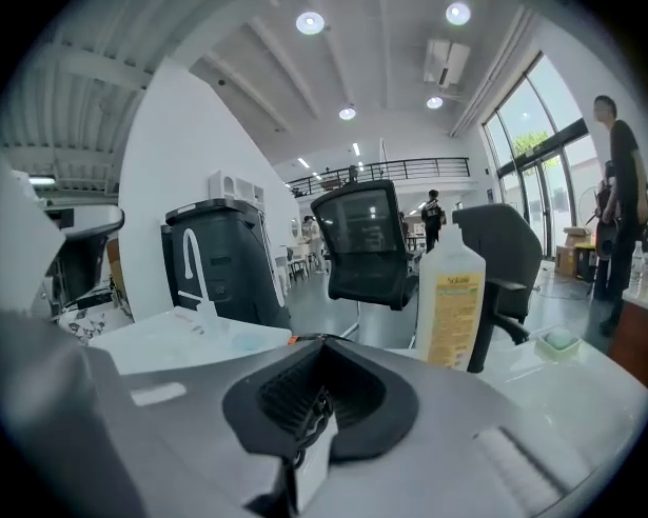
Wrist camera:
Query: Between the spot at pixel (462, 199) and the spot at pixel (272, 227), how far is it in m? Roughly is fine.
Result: The distance is about 6.8 meters.
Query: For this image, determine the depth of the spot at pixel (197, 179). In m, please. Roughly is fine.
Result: That's 1.6 meters.
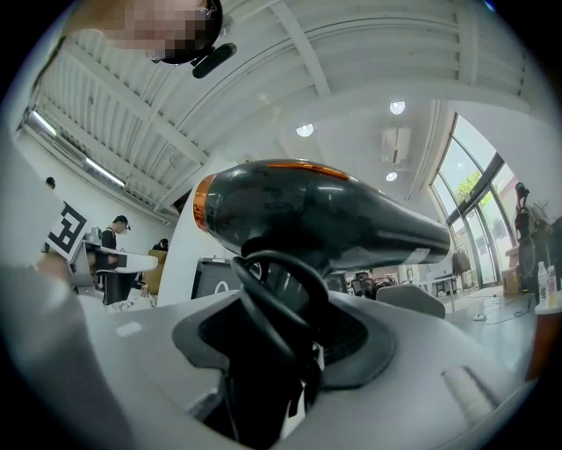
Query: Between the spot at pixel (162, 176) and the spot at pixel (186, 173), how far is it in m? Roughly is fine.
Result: The distance is about 0.8 meters.
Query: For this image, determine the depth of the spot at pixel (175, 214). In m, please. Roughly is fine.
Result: That's 3.1 meters.
